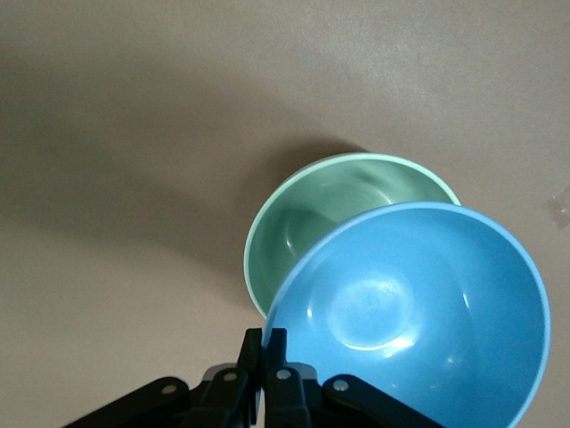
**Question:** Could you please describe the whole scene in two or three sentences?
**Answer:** A black gripper reaches in from the bottom of the view and is at the rim of a blue bowl. The blue bowl partly overlaps a pale green bowl behind it. Both are seen against a plain beige-grey surface, with a soft shadow spreading to the left.

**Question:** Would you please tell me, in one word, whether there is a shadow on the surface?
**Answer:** Yes

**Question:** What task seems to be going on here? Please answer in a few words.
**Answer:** Handling or stacking bowls

**Question:** Estimate the distance from the camera to the green bowl near [312, 215]. Give it in centimeters. Digits only.
**Answer:** 23.8

**Question:** Can you tell how far the spot at [44, 197] is from the camera in centimeters? Digits only.
**Answer:** 24.0

